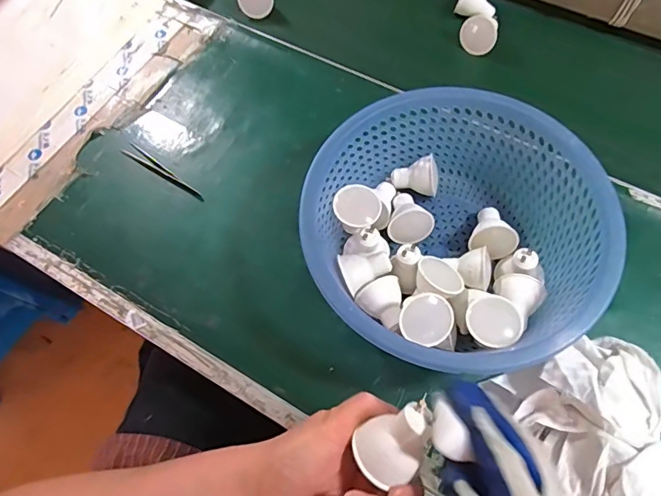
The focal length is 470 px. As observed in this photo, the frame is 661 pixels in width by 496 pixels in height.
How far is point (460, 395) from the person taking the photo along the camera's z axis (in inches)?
10.80

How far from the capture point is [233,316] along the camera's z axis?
48.1cm

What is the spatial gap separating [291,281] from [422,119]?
0.219 m

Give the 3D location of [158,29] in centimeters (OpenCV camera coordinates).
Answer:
(-24.9, -31.6, 68.3)

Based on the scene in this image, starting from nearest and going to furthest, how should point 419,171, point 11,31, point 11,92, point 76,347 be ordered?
point 419,171 < point 11,92 < point 11,31 < point 76,347

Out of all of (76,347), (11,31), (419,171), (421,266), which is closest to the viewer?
(421,266)

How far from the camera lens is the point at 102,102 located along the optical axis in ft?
2.036

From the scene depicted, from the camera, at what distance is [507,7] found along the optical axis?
2.137 feet

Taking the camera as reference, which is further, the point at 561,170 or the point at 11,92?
the point at 11,92

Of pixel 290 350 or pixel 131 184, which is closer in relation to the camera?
pixel 290 350

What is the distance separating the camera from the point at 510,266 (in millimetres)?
468

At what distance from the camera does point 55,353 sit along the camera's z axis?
4.048 feet

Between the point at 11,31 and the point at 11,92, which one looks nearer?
the point at 11,92

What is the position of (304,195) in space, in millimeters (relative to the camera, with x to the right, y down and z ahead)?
(-24, -48, 431)

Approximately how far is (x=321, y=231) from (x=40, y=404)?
3.720 ft

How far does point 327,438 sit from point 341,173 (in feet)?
0.871

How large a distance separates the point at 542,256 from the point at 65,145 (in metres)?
0.578

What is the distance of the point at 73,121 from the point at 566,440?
65.5cm

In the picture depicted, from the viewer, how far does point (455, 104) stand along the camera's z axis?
0.481 m

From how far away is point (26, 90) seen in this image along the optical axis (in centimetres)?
62.5

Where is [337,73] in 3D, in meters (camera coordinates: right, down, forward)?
(0.009, -0.235, 0.633)

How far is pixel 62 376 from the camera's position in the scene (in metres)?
1.227

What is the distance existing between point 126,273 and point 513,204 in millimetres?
432
